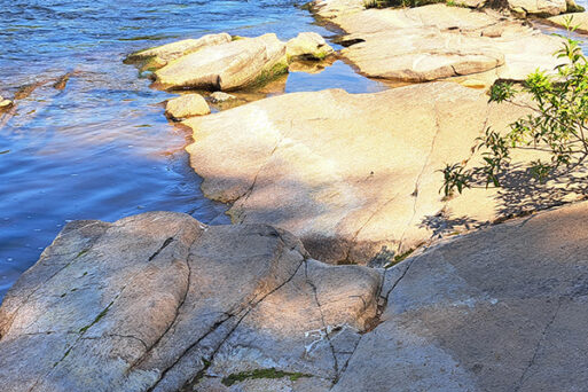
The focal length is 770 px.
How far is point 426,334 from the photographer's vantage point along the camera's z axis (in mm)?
4107

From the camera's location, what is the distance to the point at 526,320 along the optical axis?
13.2ft

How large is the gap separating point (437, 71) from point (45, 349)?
26.6 feet

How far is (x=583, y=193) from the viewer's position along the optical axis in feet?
18.1

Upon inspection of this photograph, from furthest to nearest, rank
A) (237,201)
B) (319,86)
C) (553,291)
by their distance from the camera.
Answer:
(319,86) > (237,201) > (553,291)

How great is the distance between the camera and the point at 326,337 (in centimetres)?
439

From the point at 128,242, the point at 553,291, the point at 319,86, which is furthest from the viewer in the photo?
the point at 319,86

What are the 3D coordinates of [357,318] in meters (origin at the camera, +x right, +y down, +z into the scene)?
(0.37, 0.73, 4.57)

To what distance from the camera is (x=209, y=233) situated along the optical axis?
5.53 metres

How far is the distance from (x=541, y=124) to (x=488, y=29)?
8.33 metres

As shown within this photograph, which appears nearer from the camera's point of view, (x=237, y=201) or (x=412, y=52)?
(x=237, y=201)

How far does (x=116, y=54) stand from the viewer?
13.3 meters

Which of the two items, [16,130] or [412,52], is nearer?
[16,130]

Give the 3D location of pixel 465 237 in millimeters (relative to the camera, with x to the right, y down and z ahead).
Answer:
(1161, 284, 5214)

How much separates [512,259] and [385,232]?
141 centimetres

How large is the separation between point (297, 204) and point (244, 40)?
5834 mm

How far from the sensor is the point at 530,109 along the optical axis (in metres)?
6.97

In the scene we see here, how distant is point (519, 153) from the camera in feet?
20.6

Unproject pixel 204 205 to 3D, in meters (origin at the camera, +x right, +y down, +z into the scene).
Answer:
(-0.85, 0.09, 7.32)

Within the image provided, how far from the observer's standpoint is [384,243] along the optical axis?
5.85 m

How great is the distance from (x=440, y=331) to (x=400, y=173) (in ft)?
9.00

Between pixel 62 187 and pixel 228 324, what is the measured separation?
12.4 ft

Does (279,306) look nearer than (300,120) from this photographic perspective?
Yes
